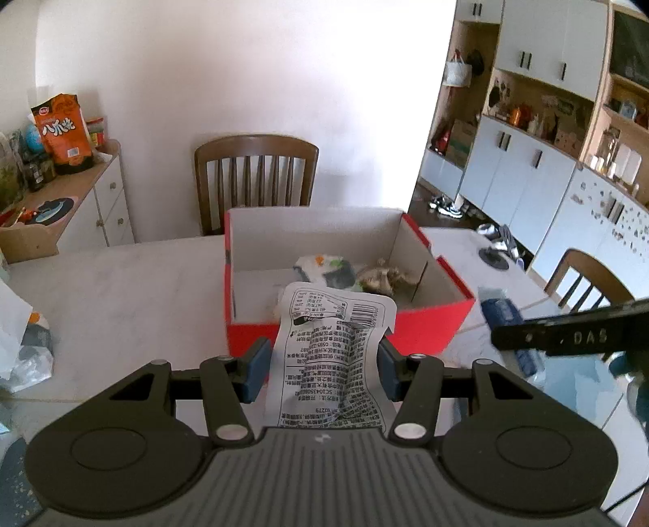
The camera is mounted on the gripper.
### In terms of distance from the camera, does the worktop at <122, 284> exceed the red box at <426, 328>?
yes

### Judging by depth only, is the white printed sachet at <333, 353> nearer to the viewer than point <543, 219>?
yes

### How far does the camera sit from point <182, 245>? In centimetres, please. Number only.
49.9

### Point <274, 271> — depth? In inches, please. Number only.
18.8

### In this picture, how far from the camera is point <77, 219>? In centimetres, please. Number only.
53.0

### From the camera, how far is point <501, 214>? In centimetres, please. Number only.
214.8

